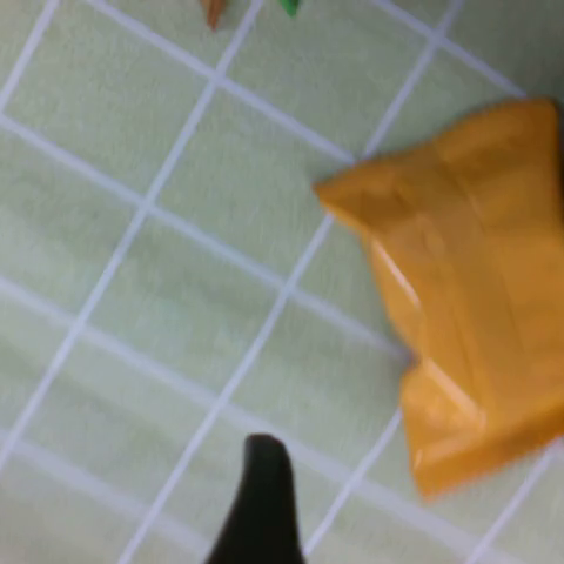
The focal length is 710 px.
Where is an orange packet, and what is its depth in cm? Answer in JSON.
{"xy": [470, 306], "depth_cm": 18.7}
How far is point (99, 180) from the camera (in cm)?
20.3
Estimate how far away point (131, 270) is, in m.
0.206
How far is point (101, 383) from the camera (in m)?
0.211
